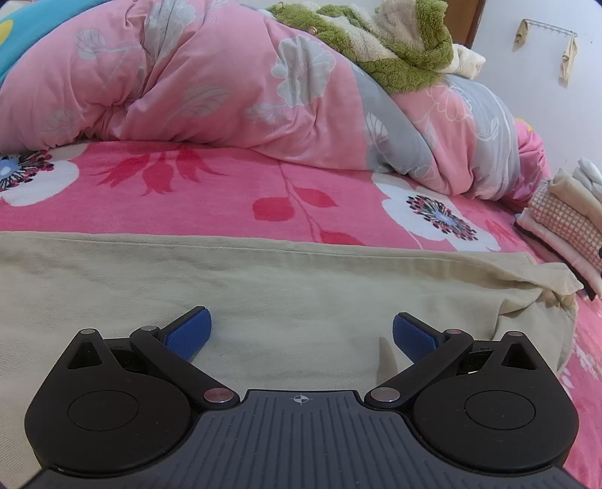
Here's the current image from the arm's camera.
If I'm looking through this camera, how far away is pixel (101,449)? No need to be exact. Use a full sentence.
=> The distance from the camera to pixel (101,449) is 4 cm.
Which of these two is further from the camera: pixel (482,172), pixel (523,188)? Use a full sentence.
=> Seen from the camera, of pixel (482,172) and pixel (523,188) the further one is pixel (523,188).
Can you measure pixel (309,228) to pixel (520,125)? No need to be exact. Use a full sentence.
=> From pixel (309,228) to pixel (520,125) it is 74 cm.
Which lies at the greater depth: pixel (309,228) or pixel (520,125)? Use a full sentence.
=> Of the two, pixel (309,228) and pixel (520,125), the farther is pixel (520,125).
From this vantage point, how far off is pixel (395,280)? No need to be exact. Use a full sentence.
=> Relative to the camera, pixel (395,280) sits at a depth of 22 cm.
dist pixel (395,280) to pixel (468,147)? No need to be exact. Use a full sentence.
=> The vector from pixel (395,280) to pixel (468,147) has a length of 38 cm.
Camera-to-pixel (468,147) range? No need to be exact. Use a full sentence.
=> The camera is separated from pixel (468,147) by 44 cm.
